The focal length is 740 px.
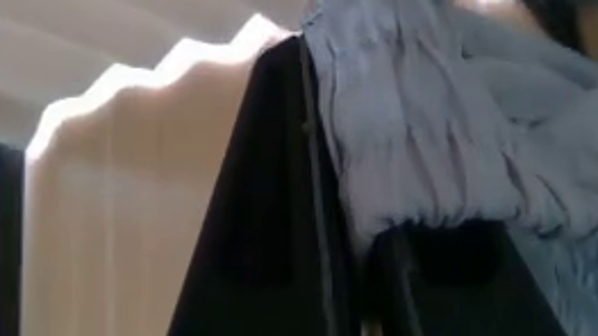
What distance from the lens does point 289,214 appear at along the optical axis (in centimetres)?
7.9

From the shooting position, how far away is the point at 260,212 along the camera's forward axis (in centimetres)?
8.0

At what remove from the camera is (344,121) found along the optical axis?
0.09 m

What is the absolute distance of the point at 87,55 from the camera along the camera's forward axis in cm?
136.3

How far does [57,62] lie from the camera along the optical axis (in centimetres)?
136.3

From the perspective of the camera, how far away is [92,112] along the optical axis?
5.392ft

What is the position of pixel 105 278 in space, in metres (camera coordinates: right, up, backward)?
(-0.406, -0.228, -1.581)

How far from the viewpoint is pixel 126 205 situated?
1.57m

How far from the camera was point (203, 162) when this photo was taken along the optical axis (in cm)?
147.0

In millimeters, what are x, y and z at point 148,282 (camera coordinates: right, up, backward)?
(-302, -228, -1520)

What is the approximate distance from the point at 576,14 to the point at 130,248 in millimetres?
967

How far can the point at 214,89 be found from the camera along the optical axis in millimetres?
1465

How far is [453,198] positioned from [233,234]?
24 mm

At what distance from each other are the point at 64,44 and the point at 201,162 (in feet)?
1.15

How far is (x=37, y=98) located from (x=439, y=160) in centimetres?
154.2

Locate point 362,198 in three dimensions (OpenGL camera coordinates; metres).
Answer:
(0.007, -0.003, -0.080)
